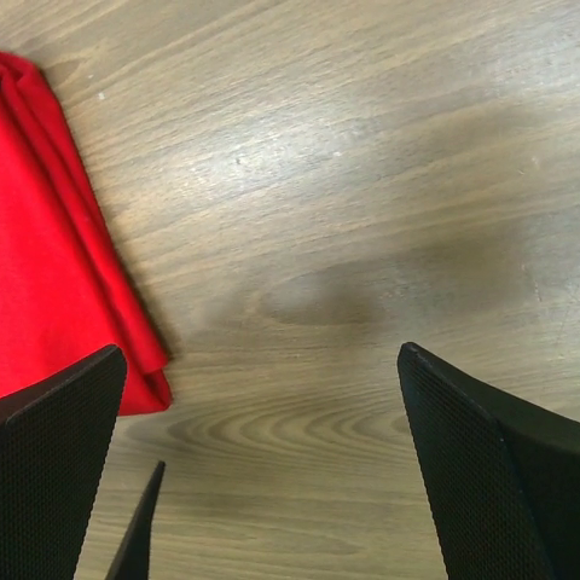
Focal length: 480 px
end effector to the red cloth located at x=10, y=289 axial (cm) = 9.2
